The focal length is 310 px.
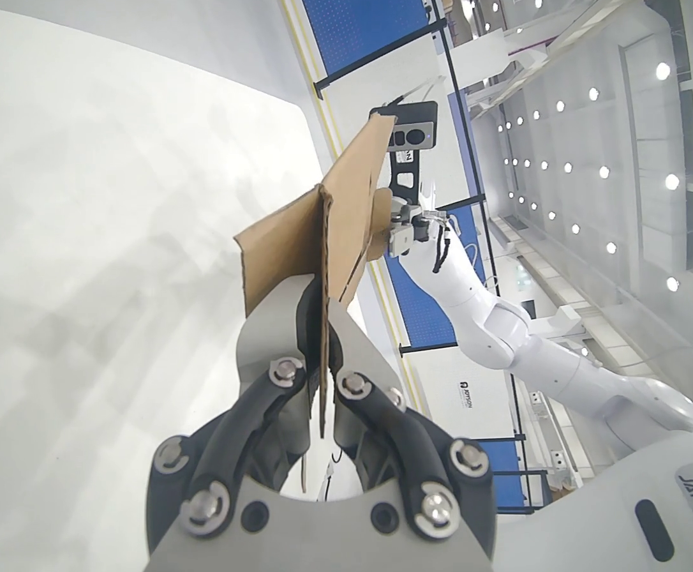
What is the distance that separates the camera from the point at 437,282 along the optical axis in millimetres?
472

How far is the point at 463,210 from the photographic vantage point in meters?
2.764

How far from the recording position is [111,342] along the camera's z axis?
0.204 m

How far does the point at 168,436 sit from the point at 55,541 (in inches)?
3.74

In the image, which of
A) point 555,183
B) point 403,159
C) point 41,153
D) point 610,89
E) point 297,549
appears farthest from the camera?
point 555,183

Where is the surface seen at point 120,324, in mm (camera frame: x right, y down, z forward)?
(-171, 29, 213)

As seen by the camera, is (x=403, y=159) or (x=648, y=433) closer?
(x=403, y=159)

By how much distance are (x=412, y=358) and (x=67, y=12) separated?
345.5cm

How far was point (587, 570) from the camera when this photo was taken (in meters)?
0.306

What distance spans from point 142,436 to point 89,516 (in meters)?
0.057

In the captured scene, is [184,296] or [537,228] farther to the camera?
[537,228]

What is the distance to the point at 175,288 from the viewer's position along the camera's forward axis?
10.62 inches

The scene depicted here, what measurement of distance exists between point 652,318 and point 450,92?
452.9cm

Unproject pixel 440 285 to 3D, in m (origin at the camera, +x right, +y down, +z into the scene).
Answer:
(0.143, -0.001, 0.475)

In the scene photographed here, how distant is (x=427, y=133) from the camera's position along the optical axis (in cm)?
30.0

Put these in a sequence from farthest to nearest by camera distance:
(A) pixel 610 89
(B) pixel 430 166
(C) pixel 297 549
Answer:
(A) pixel 610 89 → (B) pixel 430 166 → (C) pixel 297 549

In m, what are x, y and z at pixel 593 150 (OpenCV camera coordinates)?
(3.928, -2.154, 4.988)

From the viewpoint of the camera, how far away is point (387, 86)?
2.656m

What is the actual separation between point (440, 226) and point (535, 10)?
22.507ft

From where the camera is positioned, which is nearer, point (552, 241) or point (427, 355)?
point (427, 355)

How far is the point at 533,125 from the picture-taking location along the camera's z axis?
6.030m

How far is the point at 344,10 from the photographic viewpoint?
251.6cm

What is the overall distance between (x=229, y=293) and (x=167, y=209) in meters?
0.108
